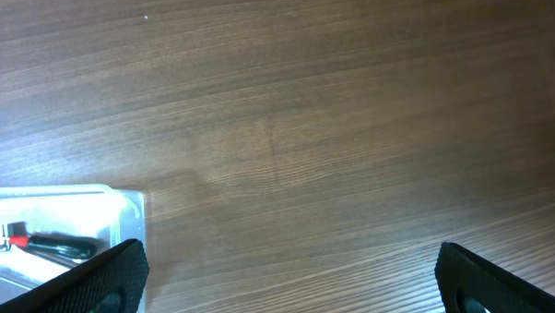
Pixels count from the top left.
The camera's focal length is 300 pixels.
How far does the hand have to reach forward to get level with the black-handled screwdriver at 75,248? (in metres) roughly 0.213 metres
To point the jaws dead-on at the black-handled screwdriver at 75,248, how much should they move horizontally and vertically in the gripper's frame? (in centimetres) left: 27.6 centimetres, down: 20.2 centimetres
